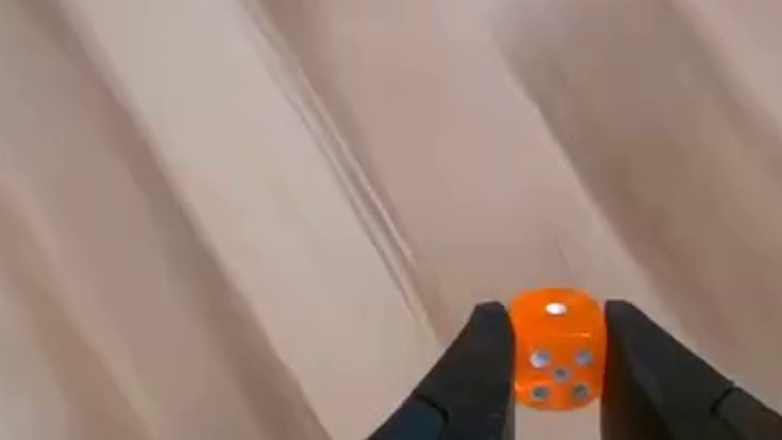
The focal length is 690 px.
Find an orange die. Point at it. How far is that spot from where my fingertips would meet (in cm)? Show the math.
Where the fingertips would meet: at (551, 328), depth ≈ 10.9 cm
Orange die: at (558, 315), depth ≈ 10.0 cm
Forward = object depth - fingertip depth = 10.0 - 10.9 = -0.9 cm
Right of the fingertips ≈ 0.0 cm
Down from the fingertips ≈ -0.3 cm
Total distance = √(forward² + right² + down²) = √((-0.9)² + 0.0² + (-0.3)²) = 0.9 cm
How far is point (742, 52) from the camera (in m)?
0.158
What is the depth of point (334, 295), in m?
0.175
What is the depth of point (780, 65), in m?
0.156
